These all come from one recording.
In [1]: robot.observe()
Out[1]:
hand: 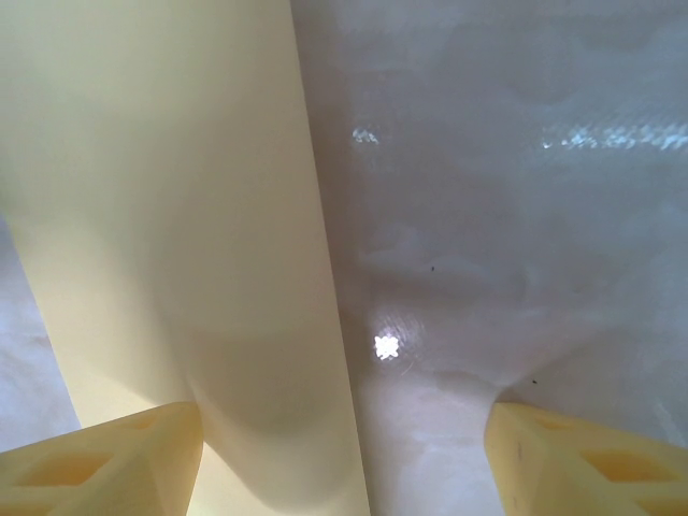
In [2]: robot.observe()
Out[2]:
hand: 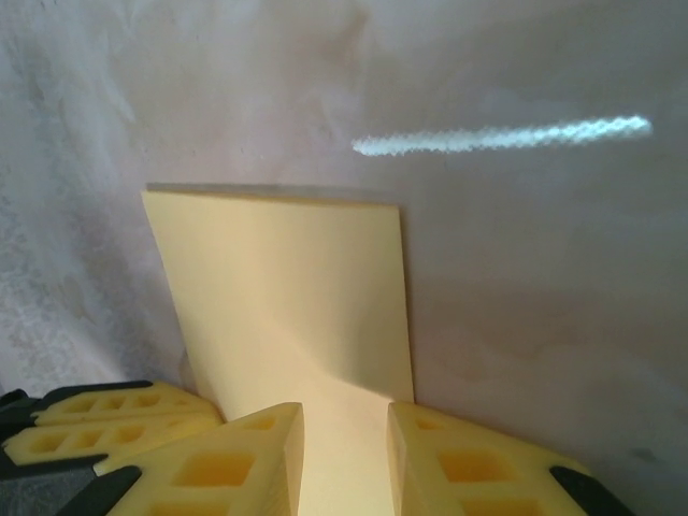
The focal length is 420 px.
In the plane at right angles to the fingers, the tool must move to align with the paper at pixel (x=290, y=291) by 13mm left and 21mm up.
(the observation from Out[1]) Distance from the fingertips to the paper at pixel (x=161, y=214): 58mm.
